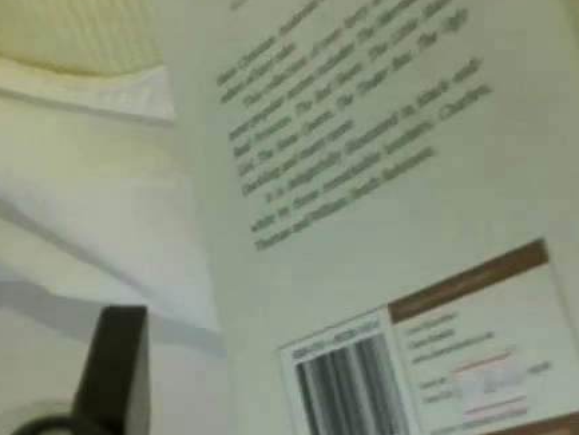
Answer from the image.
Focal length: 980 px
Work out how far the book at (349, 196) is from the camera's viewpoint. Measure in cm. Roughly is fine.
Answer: ~23 centimeters
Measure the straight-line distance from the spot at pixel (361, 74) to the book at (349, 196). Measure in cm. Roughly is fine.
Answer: ~3 centimeters
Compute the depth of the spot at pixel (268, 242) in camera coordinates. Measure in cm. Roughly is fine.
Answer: ~25 centimeters
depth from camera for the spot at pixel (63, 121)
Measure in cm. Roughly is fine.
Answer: ~38 centimeters
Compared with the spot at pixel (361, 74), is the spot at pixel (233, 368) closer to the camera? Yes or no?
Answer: no
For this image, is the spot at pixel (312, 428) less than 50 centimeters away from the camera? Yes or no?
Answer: yes
